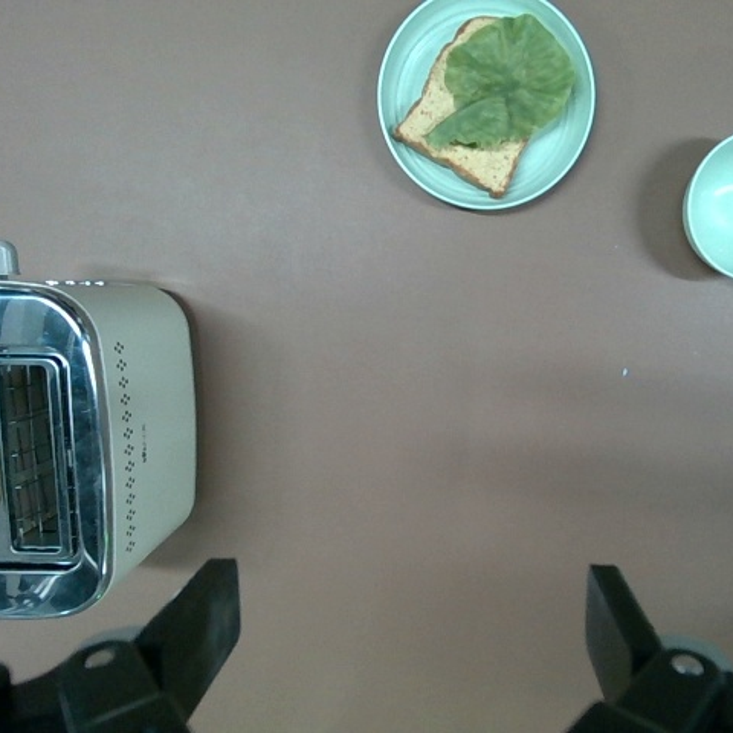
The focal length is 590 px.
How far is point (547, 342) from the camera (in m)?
0.594
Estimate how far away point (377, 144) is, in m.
0.566
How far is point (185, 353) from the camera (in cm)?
56.0
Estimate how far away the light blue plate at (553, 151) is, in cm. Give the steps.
Real size ≈ 20.2 cm
Edge pixels: (377, 104), (594, 104)
Apparent size = 594 - 377 = 217 px
Distance from the camera = focal length · real size / apparent size = 590 · 20.2 / 217 = 54.9 cm
